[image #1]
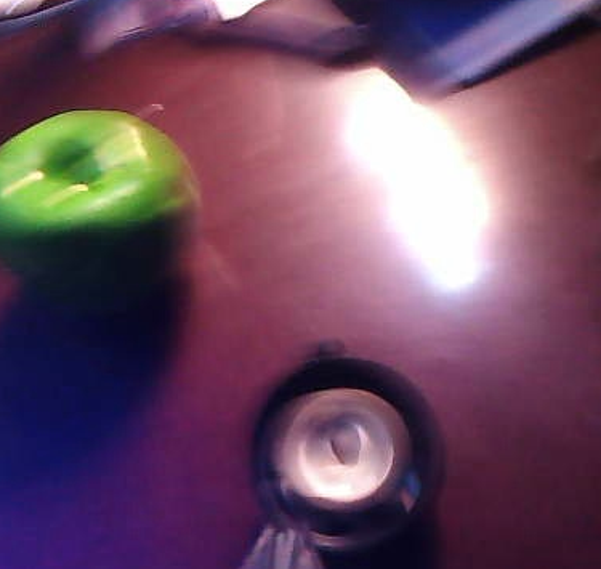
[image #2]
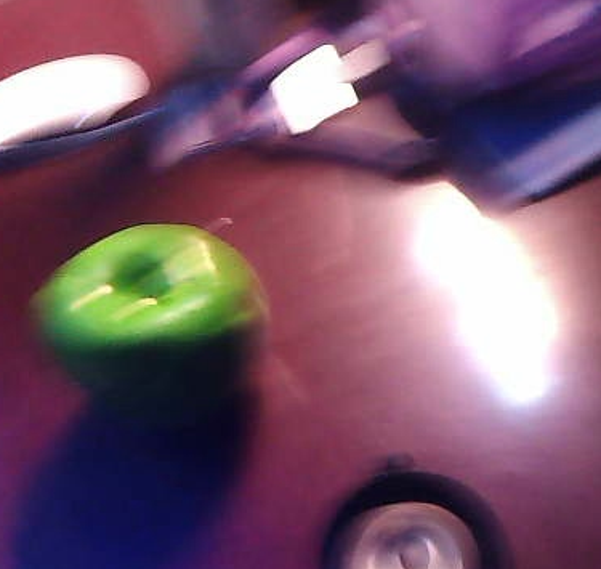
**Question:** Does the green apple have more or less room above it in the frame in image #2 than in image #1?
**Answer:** More.

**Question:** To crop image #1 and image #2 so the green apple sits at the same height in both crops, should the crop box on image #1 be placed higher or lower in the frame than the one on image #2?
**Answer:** Higher.

